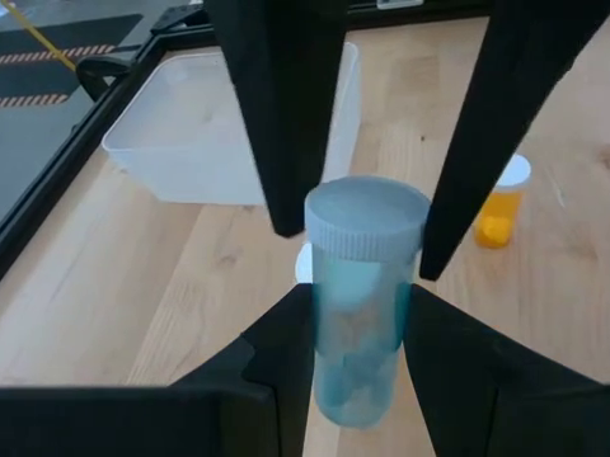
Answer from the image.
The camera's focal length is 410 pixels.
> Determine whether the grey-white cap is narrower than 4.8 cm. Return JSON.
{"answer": true}
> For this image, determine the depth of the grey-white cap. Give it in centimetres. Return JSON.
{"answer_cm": 8.0}
